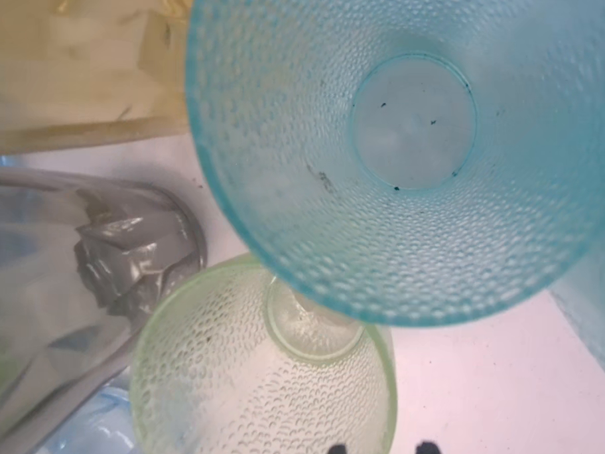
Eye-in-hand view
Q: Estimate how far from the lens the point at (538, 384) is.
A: 0.19 m.
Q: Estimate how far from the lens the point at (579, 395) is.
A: 0.18 m.
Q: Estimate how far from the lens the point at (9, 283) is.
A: 0.11 m.
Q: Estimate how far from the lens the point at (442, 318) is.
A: 0.08 m.
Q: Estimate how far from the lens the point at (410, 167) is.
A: 0.19 m.
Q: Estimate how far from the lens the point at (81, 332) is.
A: 0.12 m.
